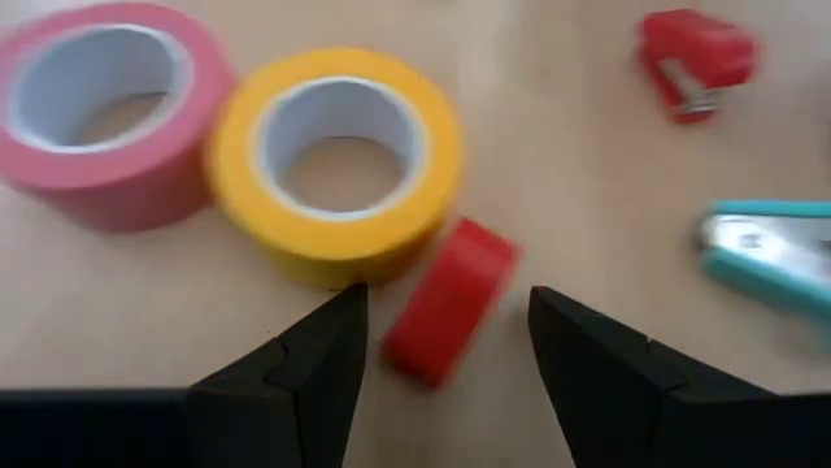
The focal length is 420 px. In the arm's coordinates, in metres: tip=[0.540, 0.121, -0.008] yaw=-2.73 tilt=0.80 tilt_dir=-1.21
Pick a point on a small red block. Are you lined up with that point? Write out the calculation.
Small red block: at (447, 302)
Where the gripper would land if lowered vertically: (454, 304)
Error right in the picture ≈ -0.005 m
Error up in the picture ≈ -0.003 m
Picture right, in the arm's axes = (cos(yaw), sin(yaw)) = (cos(-2.73), sin(-2.73)) = (-0.916, -0.400)
Picture up, in the arm's axes = (-sin(yaw), cos(yaw)) = (0.400, -0.916)
Move = error right × picture right + error up × picture up = -0.005 × (-0.916, -0.400) + (-0.003) × (0.400, -0.916) = (0.003, 0.005) m
Goal = tip + move = (0.540, 0.121) + (0.003, 0.005) = (0.543, 0.126) m
Length of the move = √(0.003² + 0.005²) = 0.006 m
Lined up (within 0.02 m)? 0.006 < 0.02, so yes
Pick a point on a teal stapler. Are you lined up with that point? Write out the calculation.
Teal stapler: at (773, 247)
Where the gripper would land if lowered vertically: (454, 304)
Error right in the picture ≈ 0.081 m
Error up in the picture ≈ 0.013 m
Picture right, in the arm's axes = (cos(yaw), sin(yaw)) = (cos(-2.73), sin(-2.73)) = (-0.916, -0.400)
Picture up, in the arm's axes = (-sin(yaw), cos(yaw)) = (0.400, -0.916)
Move = error right × picture right + error up × picture up = 0.081 × (-0.916, -0.400) + 0.013 × (0.400, -0.916) = (-0.069, -0.044) m
Goal = tip + move = (0.540, 0.121) + (-0.069, -0.044) = (0.471, 0.077) m
Length of the move = √((-0.069)² + (-0.044)²) = 0.082 m
Lined up (within 0.02 m)? 0.082 ≥ 0.02, so no
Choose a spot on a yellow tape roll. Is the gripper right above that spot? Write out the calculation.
Yellow tape roll: at (340, 164)
Where the gripper would land if lowered vertically: (454, 304)
Error right in the picture ≈ -0.033 m
Error up in the picture ≈ 0.040 m
Picture right, in the arm's axes = (cos(yaw), sin(yaw)) = (cos(-2.73), sin(-2.73)) = (-0.916, -0.400)
Picture up, in the arm's axes = (-sin(yaw), cos(yaw)) = (0.400, -0.916)
Move = error right × picture right + error up × picture up = -0.033 × (-0.916, -0.400) + 0.040 × (0.400, -0.916) = (0.046, -0.023) m
Goal = tip + move = (0.540, 0.121) + (0.046, -0.023) = (0.586, 0.098) m
Length of the move = √(0.046² + (-0.023)²) = 0.051 m
Lined up (within 0.02 m)? 0.051 ≥ 0.02, so no
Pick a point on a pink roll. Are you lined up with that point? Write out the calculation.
Pink roll: at (99, 111)
Where the gripper would land if lowered vertically: (454, 304)
Error right in the picture ≈ -0.102 m
Error up in the picture ≈ 0.052 m
Picture right, in the arm's axes = (cos(yaw), sin(yaw)) = (cos(-2.73), sin(-2.73)) = (-0.916, -0.400)
Picture up, in the arm's axes = (-sin(yaw), cos(yaw)) = (0.400, -0.916)
Move = error right × picture right + error up × picture up = -0.102 × (-0.916, -0.400) + 0.052 × (0.400, -0.916) = (0.114, -0.007) m
Goal = tip + move = (0.540, 0.121) + (0.114, -0.007) = (0.654, 0.114) m
Length of the move = √(0.114² + (-0.007)²) = 0.114 m
Lined up (within 0.02 m)? 0.114 ≥ 0.02, so no
